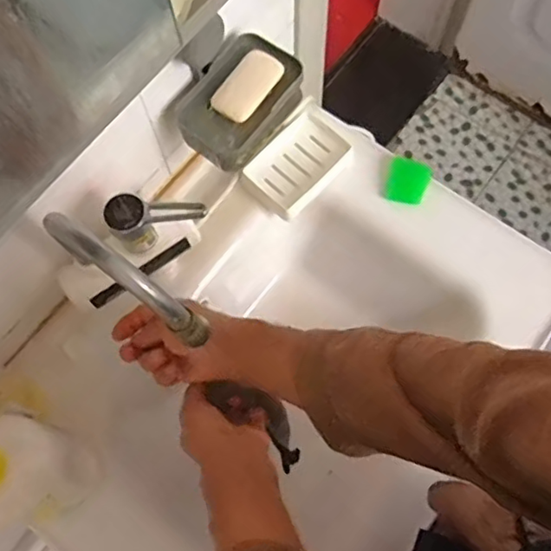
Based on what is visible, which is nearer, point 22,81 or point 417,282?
point 22,81

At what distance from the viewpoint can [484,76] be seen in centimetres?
167.4

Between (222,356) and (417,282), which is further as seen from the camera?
(417,282)

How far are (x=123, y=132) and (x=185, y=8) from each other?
1.026 feet

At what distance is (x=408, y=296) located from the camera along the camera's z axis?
0.756 metres

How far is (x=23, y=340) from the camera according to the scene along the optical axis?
64.1 cm

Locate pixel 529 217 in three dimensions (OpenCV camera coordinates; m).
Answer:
(0.681, -0.154, 1.582)

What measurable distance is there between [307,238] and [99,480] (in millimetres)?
378

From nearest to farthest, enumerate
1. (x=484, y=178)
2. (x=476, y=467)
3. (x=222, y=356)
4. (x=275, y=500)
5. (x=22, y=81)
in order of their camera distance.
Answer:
1. (x=22, y=81)
2. (x=476, y=467)
3. (x=275, y=500)
4. (x=222, y=356)
5. (x=484, y=178)

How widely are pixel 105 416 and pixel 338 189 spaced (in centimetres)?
38.3

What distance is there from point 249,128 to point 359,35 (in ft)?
4.611

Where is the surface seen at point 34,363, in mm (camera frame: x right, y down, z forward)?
(-263, 96, 642)

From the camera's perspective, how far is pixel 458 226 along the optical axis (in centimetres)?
71.1

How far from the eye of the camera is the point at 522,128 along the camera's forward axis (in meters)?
1.661

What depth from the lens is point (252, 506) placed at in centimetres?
45.4

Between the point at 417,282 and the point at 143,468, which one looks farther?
the point at 417,282

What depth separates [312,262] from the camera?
786mm

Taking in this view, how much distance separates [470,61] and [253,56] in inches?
48.51

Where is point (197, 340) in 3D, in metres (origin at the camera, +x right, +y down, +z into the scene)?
(-0.065, 0.054, 0.491)

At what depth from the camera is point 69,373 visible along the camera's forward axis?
65.7cm

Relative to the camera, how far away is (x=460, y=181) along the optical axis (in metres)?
1.615

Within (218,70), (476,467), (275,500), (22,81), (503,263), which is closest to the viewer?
(22,81)

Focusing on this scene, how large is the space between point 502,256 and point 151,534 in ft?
1.648
